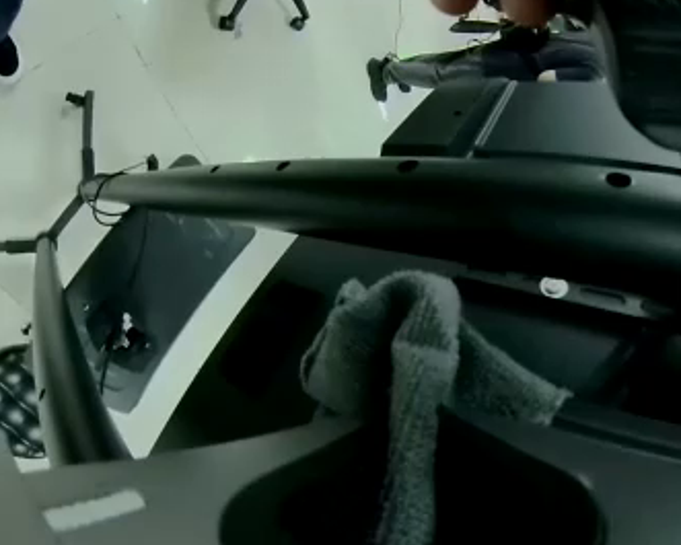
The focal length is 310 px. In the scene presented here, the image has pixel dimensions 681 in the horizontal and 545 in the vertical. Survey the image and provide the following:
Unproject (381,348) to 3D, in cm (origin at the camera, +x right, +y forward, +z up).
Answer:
(1.4, 10.8, -2.7)

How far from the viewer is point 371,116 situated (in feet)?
6.19

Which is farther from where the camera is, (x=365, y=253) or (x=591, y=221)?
(x=365, y=253)

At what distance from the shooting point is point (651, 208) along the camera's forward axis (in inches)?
2.59

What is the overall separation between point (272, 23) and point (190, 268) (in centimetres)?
125.4

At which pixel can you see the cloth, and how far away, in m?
[404,402], 0.093 m

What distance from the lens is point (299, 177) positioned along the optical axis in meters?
0.17

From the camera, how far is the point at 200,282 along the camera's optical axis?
667 mm

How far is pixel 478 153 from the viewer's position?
34.7 centimetres

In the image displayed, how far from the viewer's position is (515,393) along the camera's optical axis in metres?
0.10

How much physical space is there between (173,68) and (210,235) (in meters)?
0.81

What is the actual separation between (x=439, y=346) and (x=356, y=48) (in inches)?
81.37

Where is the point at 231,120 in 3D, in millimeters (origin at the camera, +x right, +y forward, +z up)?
(-479, 1242, 620)

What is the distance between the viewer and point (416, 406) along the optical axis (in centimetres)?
9.2

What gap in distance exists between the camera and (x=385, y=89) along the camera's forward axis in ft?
6.15

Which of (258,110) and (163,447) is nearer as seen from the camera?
(163,447)

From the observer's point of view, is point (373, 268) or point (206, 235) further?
point (206, 235)

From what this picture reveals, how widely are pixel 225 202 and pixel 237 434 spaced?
0.16 meters
